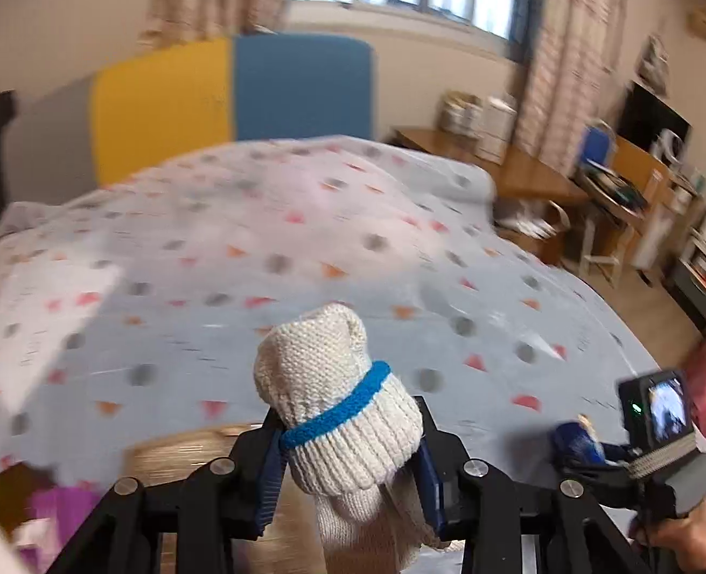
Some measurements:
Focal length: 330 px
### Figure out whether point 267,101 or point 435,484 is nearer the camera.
Point 435,484

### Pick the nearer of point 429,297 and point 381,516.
Point 381,516

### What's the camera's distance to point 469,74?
Around 1066 mm

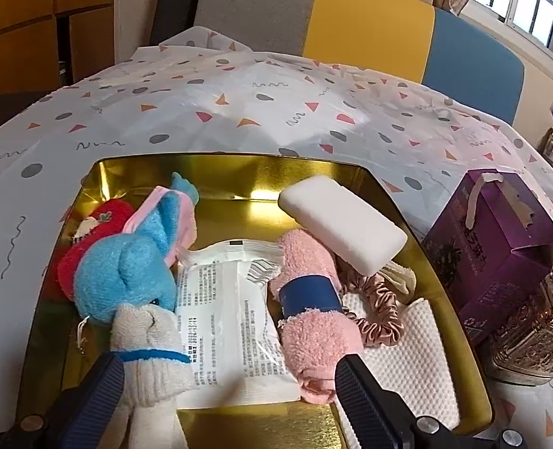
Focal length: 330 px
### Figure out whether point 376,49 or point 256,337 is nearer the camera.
Point 256,337

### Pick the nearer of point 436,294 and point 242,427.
Point 242,427

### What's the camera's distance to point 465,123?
Around 714 mm

